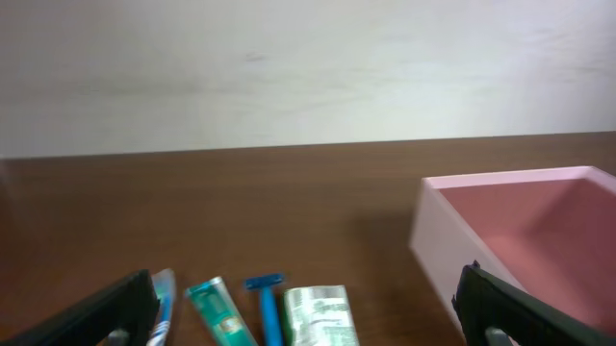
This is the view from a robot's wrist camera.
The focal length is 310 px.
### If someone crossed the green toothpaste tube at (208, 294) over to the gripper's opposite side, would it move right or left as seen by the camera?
right

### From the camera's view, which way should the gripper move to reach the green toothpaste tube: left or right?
left

